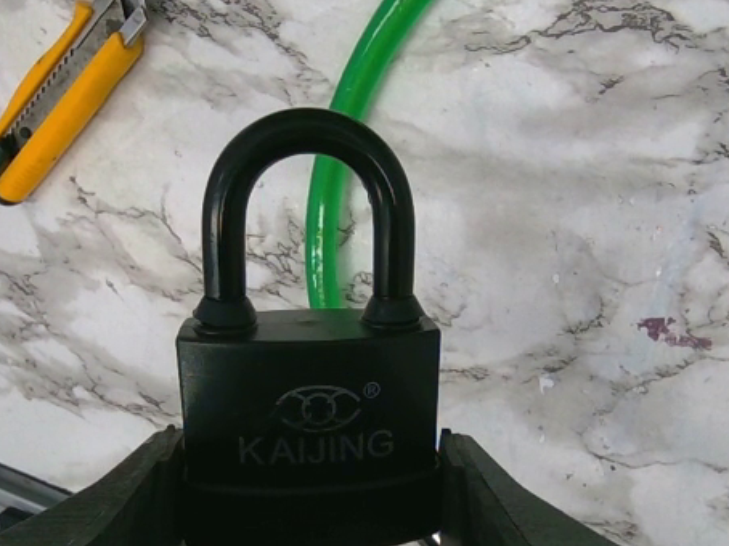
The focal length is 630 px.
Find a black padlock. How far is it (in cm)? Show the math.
Position in the image: (312, 407)
Edge pixels: (180, 333), (439, 333)
Span in the image = 439 - 180 = 259 px
Actual span ~ 5.1 cm
Depth = focal length * actual span / span in the image = 630 * 5.1 / 259 = 12.4 cm
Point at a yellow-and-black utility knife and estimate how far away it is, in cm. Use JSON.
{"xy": [69, 85], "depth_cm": 26.4}
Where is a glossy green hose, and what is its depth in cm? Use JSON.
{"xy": [394, 29], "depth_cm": 20.9}
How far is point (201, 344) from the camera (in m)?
0.119
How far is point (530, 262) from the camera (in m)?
0.236
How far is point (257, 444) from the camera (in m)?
0.123
